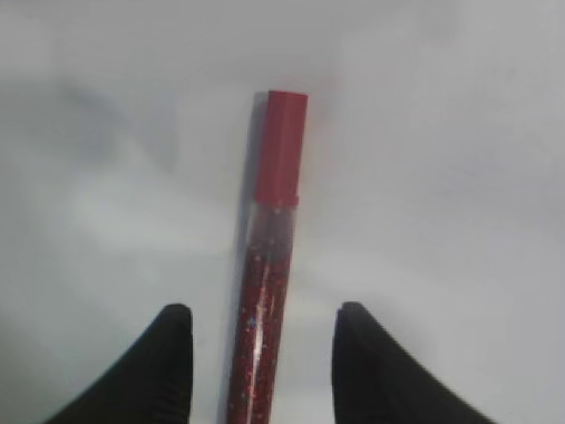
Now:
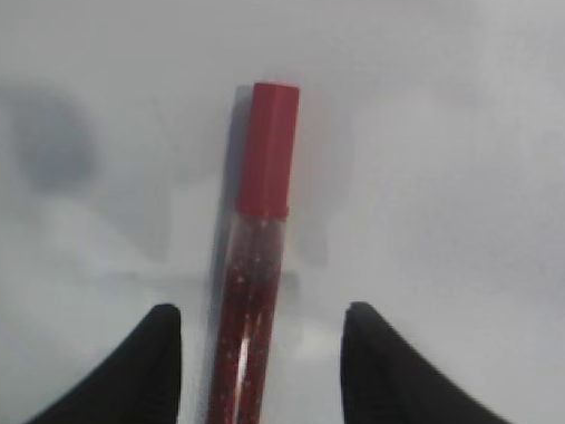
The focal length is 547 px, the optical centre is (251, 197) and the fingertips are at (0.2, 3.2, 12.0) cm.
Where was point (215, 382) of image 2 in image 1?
[237, 344]
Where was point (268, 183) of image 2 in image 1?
[280, 176]
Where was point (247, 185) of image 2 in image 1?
[263, 178]
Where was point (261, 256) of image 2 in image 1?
[275, 239]
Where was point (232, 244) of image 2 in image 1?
[250, 228]
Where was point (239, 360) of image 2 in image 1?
[256, 329]
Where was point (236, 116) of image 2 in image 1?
[255, 117]
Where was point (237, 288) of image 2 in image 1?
[255, 265]
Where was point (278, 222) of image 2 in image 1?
[289, 209]
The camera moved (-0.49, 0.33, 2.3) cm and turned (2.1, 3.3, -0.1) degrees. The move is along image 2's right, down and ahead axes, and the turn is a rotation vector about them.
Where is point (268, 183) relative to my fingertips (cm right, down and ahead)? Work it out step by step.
In image 1: (280, 176)
Lens distortion: small
Corrected for the turn = (280, 176) rotated by (-2.1, -3.3, 0.1) degrees = (248, 196)
Shift in x = 248 - 268 = -20 px
Pixels from centre = 248 - 251 = -3 px
Depth = (focal length × move right - pixels from centre × move ahead) / shift = (547 × (-0.49) - (-3) × 2.3) / (-20) = (-268.03 - (-6.9)) / (-20) = -261.13 / (-20) = 13.1 cm
Right of the camera = (x - centre x) × depth / focal length = (268 - 251) × 13.1 / 547 = 0.4 cm
Down from the camera = (y - centre y) × depth / focal length = (183 - 197) × 13.1 / 547 = -0.3 cm
Offset = (right, down, depth) - fingertips = (0.4, -0.3, 13.1) - (0.2, 3.2, 12.0) = (0.2, -3.5, 1.1) cm
If I closed now, would that point be between the fingertips? no
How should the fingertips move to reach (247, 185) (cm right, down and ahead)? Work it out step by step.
In image 1: (263, 178)
Lens distortion: small
Corrected for the turn = (263, 178) rotated by (-2.1, -3.3, 0.1) degrees = (231, 198)
Shift in x = 231 - 247 = -16 px
Pixels from centre = 231 - 251 = -20 px
Depth = (focal length × move right - pixels from centre × move ahead) / shift = (547 × (-0.49) - (-20) × 2.3) / (-16) = (-268.03 - (-46)) / (-16) = -222.03 / (-16) = 13.9 cm
Right of the camera = (x - centre x) × depth / focal length = (247 - 251) × 13.9 / 547 = -0.1 cm
Down from the camera = (y - centre y) × depth / focal length = (185 - 197) × 13.9 / 547 = -0.3 cm
Offset = (right, down, depth) - fingertips = (-0.1, -0.3, 13.9) - (0.2, 3.2, 12.0) = (-0.3, -3.5, 1.9) cm
If I closed now, would that point be between the fingertips? no
